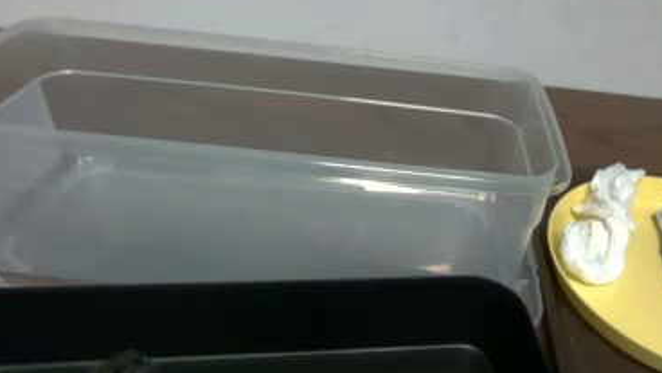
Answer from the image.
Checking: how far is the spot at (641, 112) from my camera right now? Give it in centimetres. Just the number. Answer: 53.7
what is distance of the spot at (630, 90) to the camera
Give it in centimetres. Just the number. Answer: 56.8
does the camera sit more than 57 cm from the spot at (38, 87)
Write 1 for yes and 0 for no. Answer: 0
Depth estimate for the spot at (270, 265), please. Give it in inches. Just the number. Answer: 12.8
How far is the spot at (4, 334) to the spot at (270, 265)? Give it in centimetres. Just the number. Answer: 12.3
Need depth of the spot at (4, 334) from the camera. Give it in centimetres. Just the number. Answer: 29.8
